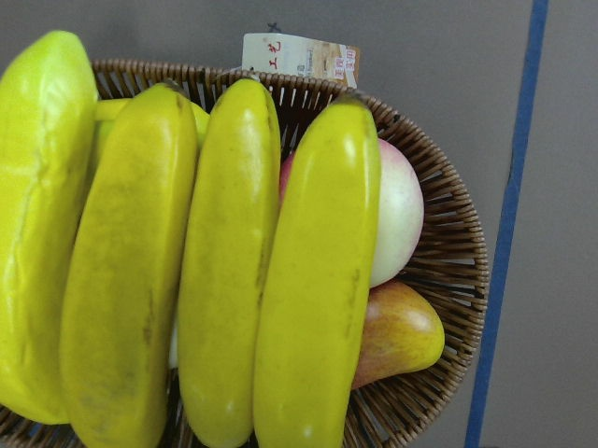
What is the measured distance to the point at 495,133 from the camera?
28.0 centimetres

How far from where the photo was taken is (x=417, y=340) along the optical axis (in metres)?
0.227

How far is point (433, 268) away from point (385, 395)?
0.270 feet

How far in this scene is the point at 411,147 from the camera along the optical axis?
9.35 inches

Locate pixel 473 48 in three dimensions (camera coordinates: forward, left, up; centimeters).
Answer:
(27.5, -11.0, 11.1)

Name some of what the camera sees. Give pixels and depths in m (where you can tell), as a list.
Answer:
- pink-white round fruit (397, 214): 0.194 m
- dark wicker basket (448, 243): 0.253 m
- ridged starfruit (36, 233)
- red-yellow fruit (397, 331): 0.224 m

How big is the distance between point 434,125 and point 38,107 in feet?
0.718

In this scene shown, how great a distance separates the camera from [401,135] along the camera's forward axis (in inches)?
9.30

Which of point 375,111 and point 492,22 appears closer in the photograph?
point 375,111

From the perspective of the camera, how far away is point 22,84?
0.539ft

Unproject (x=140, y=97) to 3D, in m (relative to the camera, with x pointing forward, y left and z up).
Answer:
(0.176, 0.065, 0.051)

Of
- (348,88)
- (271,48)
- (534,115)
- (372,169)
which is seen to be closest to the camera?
(372,169)

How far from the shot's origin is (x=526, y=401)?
294 millimetres

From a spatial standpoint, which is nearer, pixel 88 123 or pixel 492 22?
pixel 88 123

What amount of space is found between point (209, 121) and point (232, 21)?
11.8 centimetres

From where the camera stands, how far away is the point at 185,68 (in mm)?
224

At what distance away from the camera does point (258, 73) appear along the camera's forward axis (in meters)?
0.227

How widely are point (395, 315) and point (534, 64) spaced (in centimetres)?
18.8
